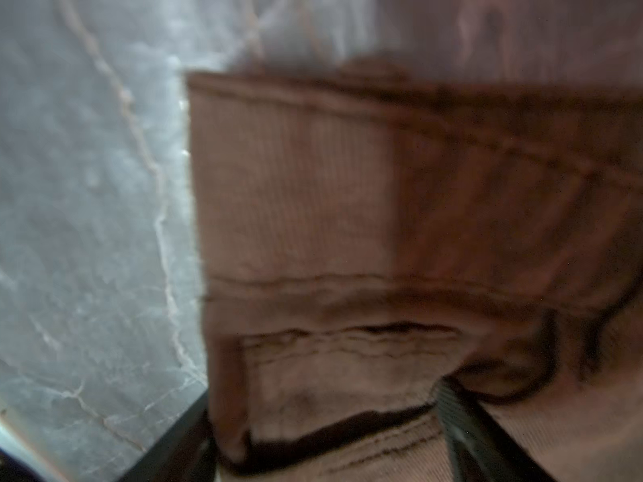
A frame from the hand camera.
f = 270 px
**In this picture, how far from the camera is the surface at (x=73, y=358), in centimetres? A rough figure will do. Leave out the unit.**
9

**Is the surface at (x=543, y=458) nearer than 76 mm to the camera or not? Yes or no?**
no

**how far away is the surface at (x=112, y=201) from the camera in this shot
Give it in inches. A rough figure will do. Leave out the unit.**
3

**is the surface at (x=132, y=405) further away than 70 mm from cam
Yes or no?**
yes

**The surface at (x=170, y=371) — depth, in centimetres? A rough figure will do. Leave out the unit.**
9

